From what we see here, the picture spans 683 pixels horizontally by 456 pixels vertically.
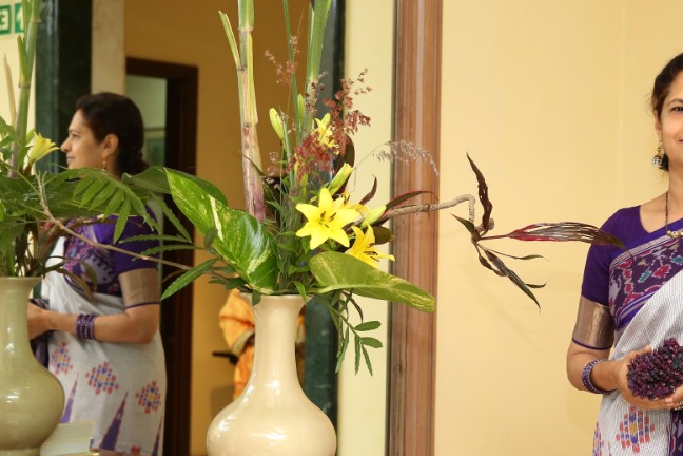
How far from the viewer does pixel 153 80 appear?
244cm

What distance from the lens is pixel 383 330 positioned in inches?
114

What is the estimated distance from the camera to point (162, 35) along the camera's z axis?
246 cm

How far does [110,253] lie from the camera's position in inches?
90.5

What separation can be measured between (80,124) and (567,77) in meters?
1.42

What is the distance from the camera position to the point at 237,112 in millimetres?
2368

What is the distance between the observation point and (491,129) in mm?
3022

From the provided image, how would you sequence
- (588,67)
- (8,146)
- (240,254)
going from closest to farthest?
1. (240,254)
2. (8,146)
3. (588,67)

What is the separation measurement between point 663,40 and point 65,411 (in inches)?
76.7

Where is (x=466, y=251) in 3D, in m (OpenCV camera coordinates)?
(0.29, 0.06, 2.95)

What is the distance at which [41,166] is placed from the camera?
225 cm

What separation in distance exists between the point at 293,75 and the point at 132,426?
87 cm

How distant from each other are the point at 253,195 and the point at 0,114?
23.9 inches

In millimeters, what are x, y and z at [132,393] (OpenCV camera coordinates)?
(-397, 314, 2419)

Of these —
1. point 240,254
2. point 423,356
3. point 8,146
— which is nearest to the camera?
point 240,254

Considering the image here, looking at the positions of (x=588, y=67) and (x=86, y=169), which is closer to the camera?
(x=86, y=169)

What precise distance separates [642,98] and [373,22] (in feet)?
3.07

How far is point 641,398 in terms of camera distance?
76.4 inches

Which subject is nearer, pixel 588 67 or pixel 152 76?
pixel 152 76

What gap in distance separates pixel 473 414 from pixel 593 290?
838mm

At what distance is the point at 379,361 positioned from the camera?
9.45ft

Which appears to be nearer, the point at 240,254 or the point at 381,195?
the point at 240,254

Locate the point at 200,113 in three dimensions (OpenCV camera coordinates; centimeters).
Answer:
(-27, -22, 245)
